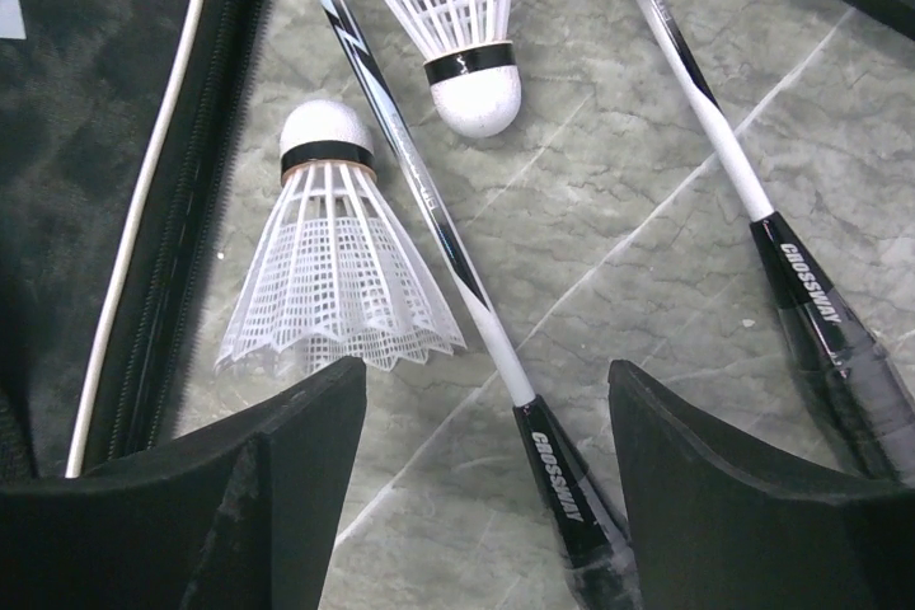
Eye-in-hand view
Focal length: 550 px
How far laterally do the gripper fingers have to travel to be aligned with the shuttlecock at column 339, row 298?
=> From here, 31 millimetres to the left.
